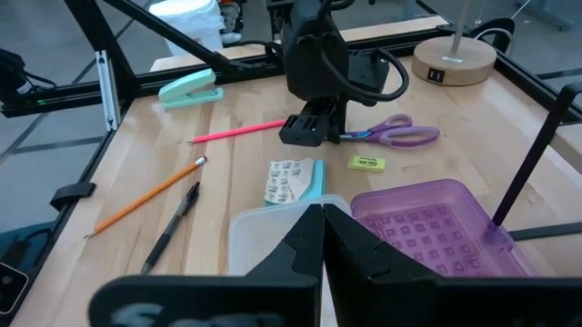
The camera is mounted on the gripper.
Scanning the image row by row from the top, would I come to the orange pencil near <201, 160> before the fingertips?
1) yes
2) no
1
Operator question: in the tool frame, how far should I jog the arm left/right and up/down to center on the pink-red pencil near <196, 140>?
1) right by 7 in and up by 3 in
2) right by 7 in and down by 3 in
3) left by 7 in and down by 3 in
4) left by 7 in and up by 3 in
3
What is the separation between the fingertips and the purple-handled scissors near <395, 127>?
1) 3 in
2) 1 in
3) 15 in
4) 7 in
3
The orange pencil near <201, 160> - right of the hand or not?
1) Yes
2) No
2
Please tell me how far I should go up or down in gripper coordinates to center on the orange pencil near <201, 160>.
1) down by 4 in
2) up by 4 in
1
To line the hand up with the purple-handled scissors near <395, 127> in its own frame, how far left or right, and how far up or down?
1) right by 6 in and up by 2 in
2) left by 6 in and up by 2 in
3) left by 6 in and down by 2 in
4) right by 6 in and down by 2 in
4
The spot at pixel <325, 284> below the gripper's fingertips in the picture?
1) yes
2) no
1
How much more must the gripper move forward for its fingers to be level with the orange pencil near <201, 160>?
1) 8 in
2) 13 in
2
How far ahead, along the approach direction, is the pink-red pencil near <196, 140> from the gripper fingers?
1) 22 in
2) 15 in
2
